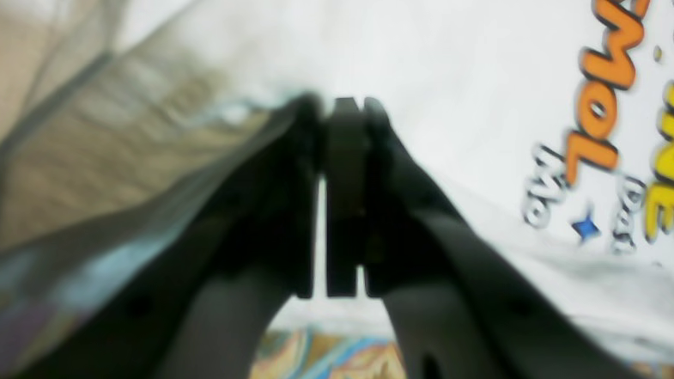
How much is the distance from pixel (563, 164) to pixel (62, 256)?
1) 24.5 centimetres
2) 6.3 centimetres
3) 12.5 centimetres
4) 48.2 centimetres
1) 24.5 centimetres
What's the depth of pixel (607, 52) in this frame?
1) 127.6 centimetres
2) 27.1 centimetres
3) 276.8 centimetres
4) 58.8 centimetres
2) 27.1 centimetres
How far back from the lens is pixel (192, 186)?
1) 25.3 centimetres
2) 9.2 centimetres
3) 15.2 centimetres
3) 15.2 centimetres
